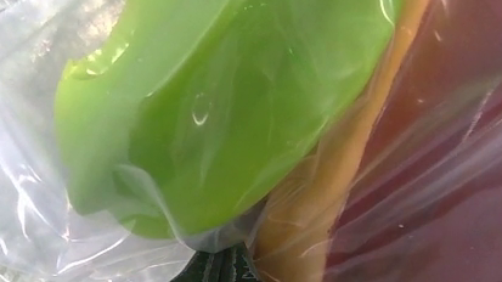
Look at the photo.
Left or right: where is the green fruit relative to the jaws?
left

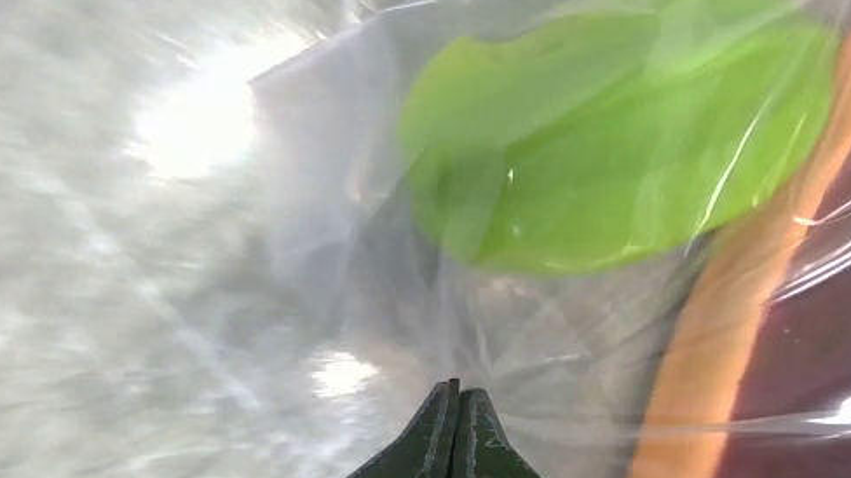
Left or right: where is the green fruit relative to the jaws?
right

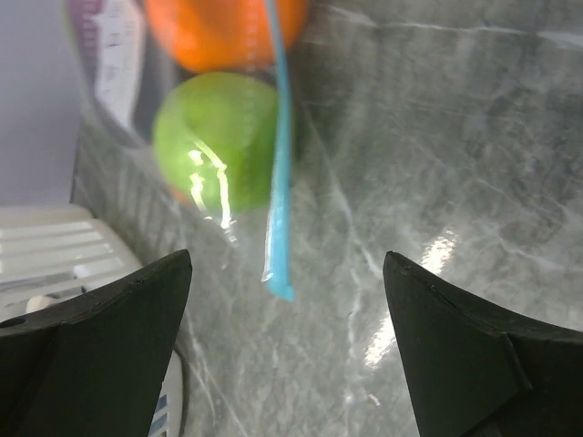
Left or right: where is the green round fruit relative to the jaws?
left

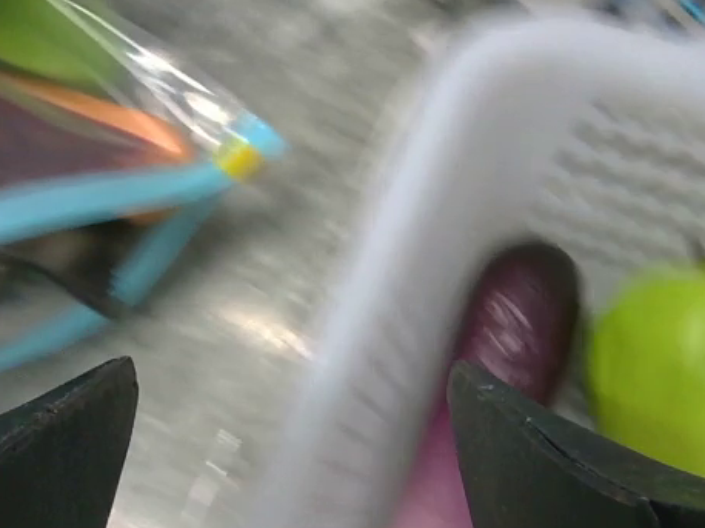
Left or right: where is the green round fruit located at <690, 351> relative to the jaws?
right

